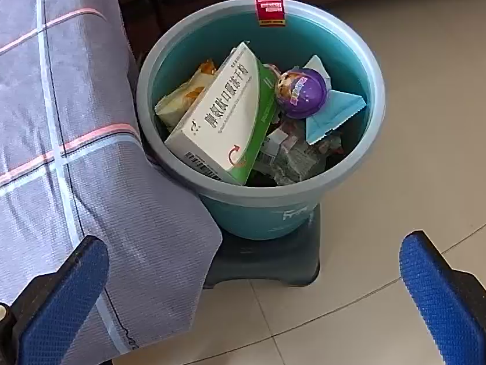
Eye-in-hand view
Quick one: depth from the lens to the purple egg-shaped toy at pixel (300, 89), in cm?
33.2 centimetres.

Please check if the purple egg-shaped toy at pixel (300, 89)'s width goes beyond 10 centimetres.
Nope.

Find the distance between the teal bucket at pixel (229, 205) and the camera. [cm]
29.7 centimetres.

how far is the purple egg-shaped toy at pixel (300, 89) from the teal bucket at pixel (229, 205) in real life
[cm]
12.6 centimetres.

